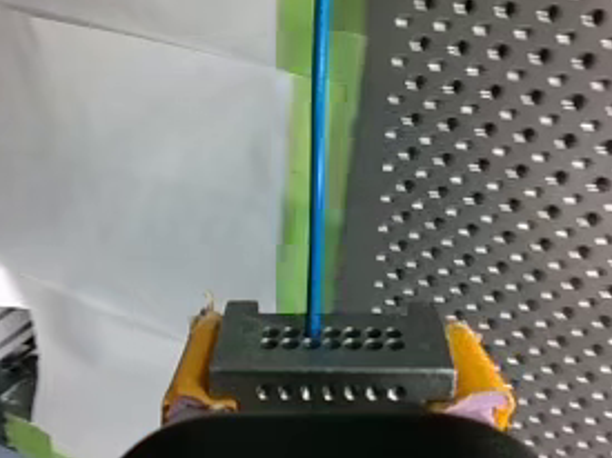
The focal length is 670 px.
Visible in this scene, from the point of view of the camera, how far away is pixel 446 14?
336 mm

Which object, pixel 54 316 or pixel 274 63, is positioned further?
pixel 54 316

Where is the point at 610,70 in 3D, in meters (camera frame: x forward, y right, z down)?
(0.315, 0.144, -0.075)

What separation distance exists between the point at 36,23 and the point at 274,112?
0.592ft

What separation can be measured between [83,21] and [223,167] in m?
0.13

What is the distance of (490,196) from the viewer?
36.7 cm

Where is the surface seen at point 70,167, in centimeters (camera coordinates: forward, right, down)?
(50.8, -17.6, -4.6)

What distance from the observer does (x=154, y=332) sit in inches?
21.63

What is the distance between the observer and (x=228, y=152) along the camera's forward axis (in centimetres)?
43.2

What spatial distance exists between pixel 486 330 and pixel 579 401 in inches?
2.82

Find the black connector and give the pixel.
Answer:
(332, 354)

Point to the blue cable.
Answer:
(319,127)

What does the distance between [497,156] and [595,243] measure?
7.0 centimetres

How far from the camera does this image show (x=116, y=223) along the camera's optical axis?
1.686 feet

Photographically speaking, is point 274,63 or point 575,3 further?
point 274,63

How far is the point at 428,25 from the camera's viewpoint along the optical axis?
0.34 meters

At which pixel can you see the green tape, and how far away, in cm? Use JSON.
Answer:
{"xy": [294, 236], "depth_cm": 43.6}

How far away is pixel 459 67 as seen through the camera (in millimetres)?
344

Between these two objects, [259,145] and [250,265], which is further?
[250,265]

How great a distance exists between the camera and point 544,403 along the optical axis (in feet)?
1.35
